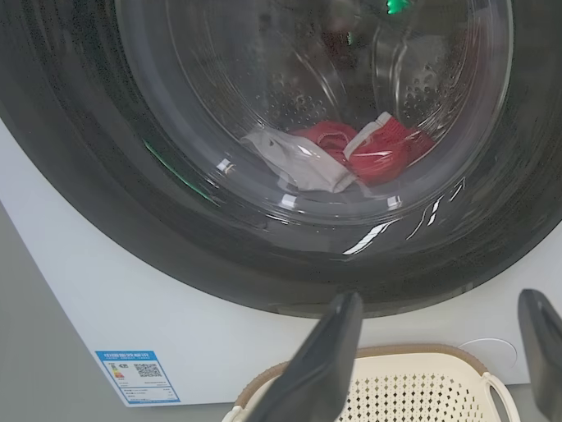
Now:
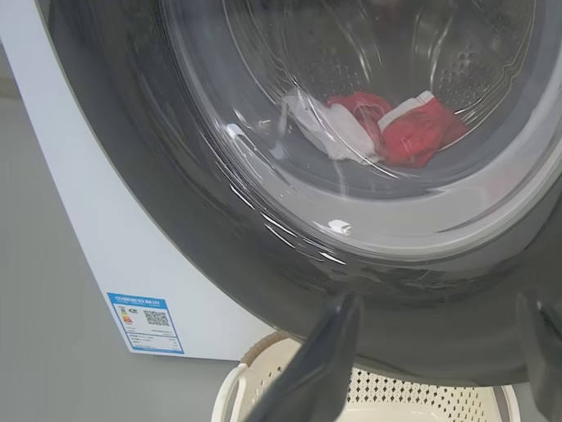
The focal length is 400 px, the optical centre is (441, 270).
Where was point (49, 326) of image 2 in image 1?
[44, 390]
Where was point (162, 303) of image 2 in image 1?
[151, 354]
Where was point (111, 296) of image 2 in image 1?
[100, 354]
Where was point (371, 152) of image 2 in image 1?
[342, 177]
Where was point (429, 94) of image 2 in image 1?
[387, 115]
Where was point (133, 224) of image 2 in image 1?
[111, 280]
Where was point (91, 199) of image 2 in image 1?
[66, 260]
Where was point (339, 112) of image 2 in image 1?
[304, 144]
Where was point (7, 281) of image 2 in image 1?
out of view
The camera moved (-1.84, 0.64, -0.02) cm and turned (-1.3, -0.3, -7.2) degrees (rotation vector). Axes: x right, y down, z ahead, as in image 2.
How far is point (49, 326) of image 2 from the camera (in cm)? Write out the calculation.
In image 1: (44, 390)
Lens distortion: too large to triangulate
Depth by eye ≈ 60.6 cm
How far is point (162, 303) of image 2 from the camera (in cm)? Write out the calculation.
In image 1: (151, 354)
Lens distortion: too large to triangulate
Depth by eye ≈ 50.4 cm
